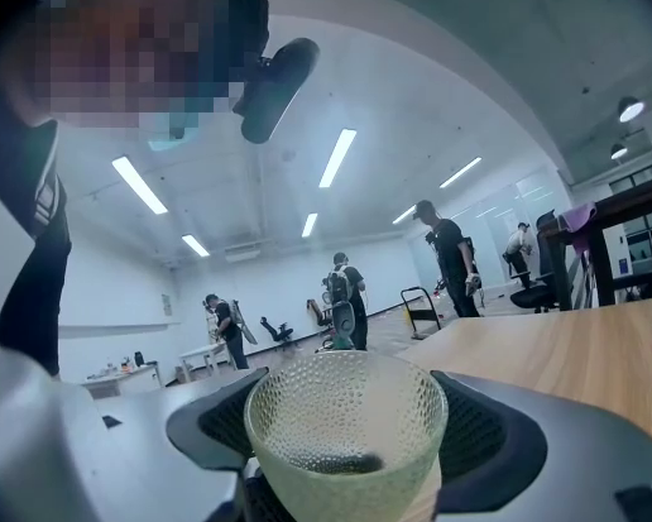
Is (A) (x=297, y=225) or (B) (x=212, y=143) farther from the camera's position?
(A) (x=297, y=225)

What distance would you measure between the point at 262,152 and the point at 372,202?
12.188 ft

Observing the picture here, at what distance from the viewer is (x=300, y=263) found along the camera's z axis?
612.9cm

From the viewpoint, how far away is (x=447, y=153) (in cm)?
389.5

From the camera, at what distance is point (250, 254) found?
5491 mm

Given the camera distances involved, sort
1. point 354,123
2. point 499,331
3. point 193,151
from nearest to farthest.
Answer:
point 499,331 < point 193,151 < point 354,123

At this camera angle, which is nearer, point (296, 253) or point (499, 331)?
point (499, 331)

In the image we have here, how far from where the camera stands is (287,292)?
5826 mm

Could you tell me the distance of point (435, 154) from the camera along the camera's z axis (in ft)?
12.927

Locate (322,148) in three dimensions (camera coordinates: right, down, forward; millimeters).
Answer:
(-91, -2068, 3290)

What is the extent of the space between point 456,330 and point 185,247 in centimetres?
594.0

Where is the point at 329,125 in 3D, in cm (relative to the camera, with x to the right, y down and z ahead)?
(0.7, -221.8, 282.2)

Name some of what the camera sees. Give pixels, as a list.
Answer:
- cup (345, 430)

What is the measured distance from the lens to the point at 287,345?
207.64 inches

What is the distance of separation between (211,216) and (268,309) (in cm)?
301.1

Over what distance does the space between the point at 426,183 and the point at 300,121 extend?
4238 mm

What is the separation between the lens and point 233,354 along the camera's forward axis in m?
2.912

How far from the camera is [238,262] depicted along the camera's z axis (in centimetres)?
568.7
